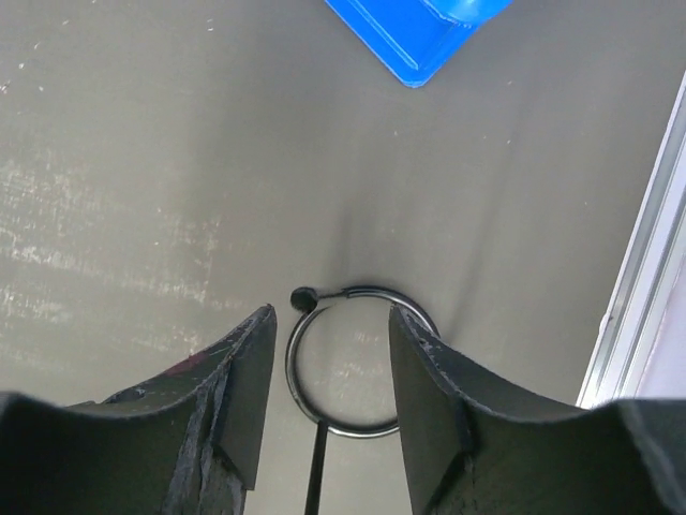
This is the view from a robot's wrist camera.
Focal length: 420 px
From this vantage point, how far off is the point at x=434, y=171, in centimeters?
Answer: 21
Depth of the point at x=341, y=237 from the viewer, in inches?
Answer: 8
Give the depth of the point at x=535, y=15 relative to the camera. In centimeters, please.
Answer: 20
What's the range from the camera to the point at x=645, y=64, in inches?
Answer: 8
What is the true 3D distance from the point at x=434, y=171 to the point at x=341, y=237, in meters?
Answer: 0.06
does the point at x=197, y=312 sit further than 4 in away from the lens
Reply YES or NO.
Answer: YES
